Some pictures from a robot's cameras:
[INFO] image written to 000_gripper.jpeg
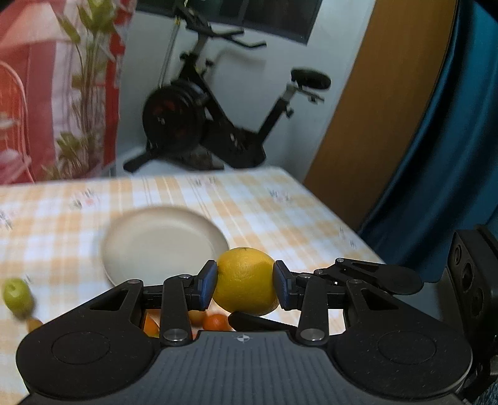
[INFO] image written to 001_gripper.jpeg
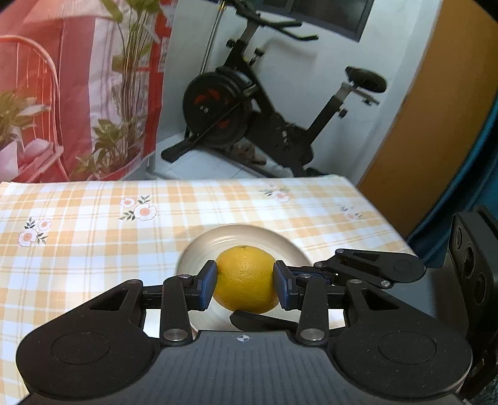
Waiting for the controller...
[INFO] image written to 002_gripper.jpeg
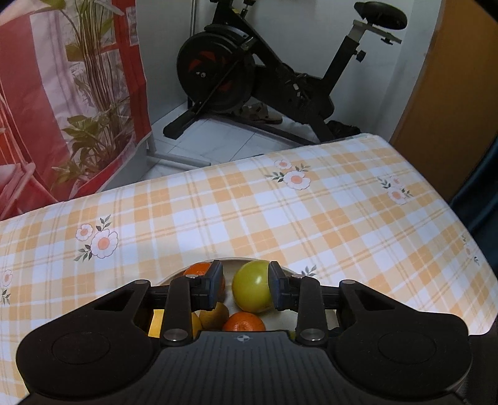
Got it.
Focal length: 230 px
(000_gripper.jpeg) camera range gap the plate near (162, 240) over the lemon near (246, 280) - 210 millimeters.
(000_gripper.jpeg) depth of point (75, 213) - 347 millimeters.
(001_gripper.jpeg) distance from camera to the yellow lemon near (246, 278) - 149 millimeters.
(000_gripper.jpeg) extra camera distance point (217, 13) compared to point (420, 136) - 593 millimeters.
